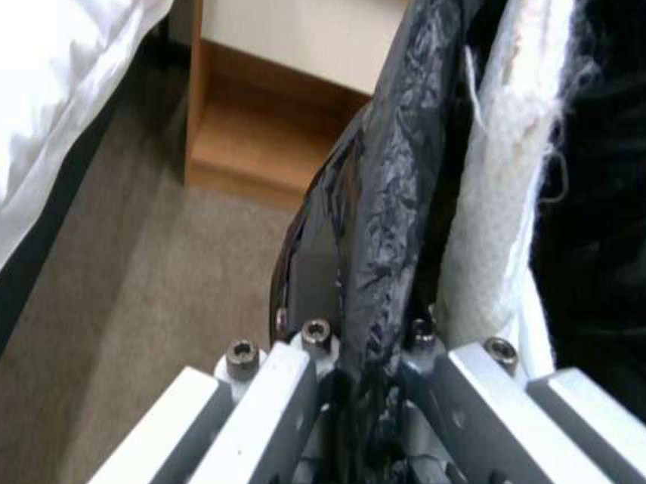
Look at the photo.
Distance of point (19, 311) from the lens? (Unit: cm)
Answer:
37.5 cm.
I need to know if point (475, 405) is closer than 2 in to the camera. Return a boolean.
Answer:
False
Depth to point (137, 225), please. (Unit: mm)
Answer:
714 mm.
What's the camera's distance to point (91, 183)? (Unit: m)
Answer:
0.726 m.
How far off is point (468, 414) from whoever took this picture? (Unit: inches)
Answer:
3.1 in.
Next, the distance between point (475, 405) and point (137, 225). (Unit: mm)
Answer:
756 mm.
